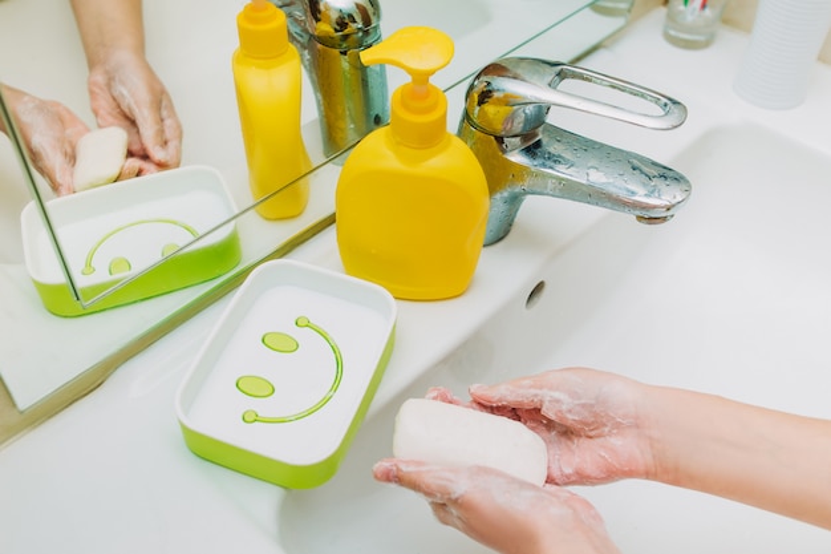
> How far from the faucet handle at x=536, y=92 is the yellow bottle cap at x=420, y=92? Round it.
about 9 cm
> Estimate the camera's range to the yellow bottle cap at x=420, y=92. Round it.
about 67 cm
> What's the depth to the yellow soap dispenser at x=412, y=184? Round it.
about 69 cm
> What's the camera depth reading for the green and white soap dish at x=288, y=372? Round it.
about 71 cm
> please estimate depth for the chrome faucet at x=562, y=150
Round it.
about 75 cm
